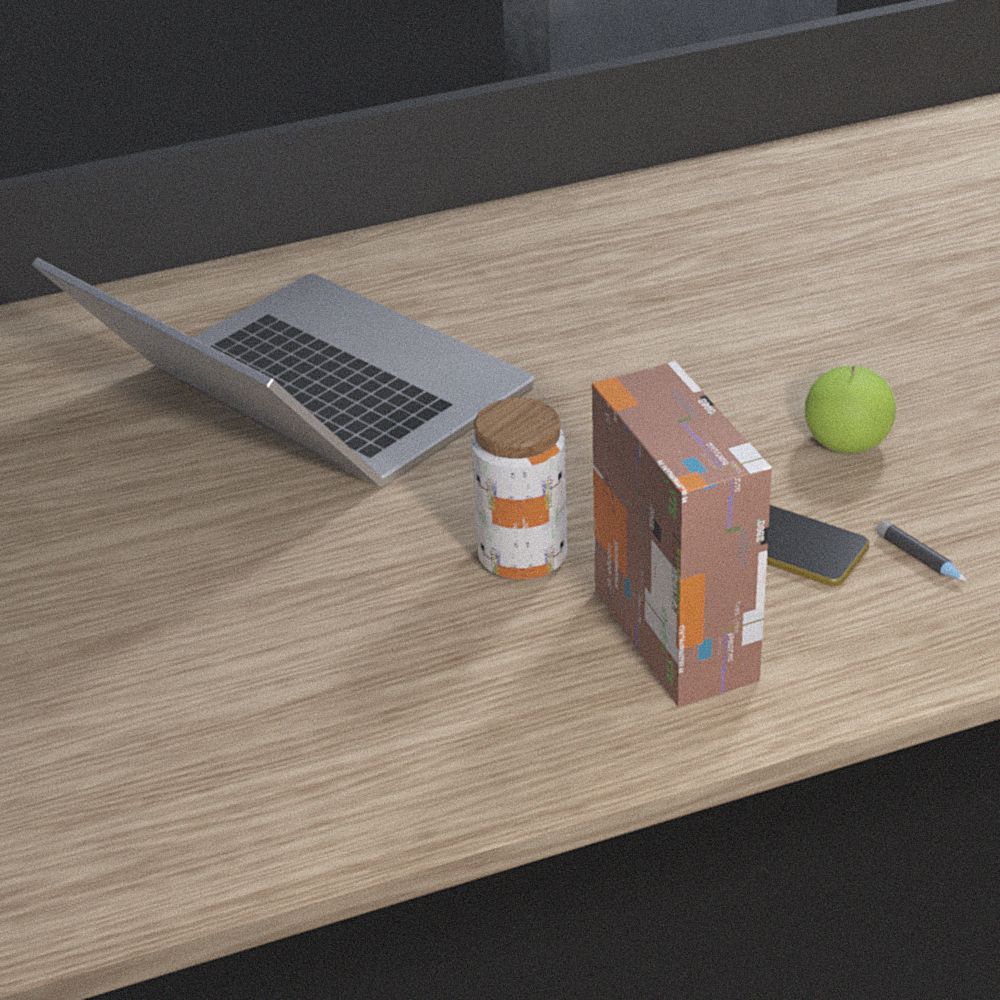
- nearest pick (the point at <646, 387>, the laptop at <328, 367>): the point at <646, 387>
- spatial distance the box at <680, 531> to the marker at <918, 550>: 0.32m
- the jar at <519, 488> range from camera: 1.56m
- the marker at <918, 550> depth: 1.61m
- nearer of the box at <680, 531> and the point at <64, 331>: the box at <680, 531>
- the point at <431, 428> camera depth: 1.79m
